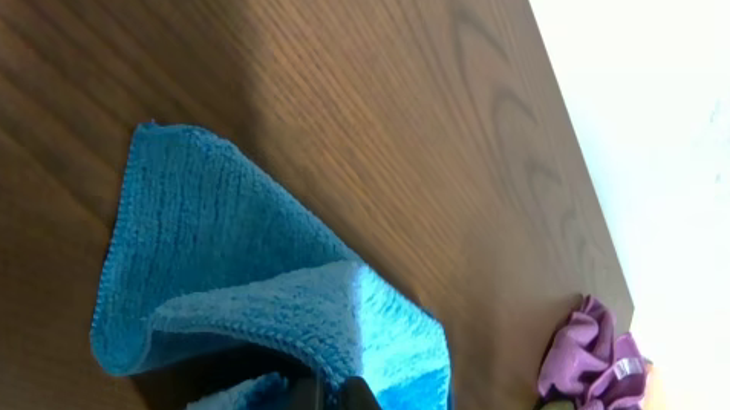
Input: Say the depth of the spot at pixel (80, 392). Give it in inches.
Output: Approximately 7.0 in.
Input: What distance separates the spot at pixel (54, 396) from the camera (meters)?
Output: Approximately 0.170 m.
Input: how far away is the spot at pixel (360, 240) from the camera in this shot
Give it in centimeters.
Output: Approximately 30.3 cm.
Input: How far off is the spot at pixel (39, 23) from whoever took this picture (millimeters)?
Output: Approximately 156 mm.
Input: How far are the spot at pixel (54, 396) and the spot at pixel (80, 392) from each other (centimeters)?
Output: Approximately 0.9 cm.
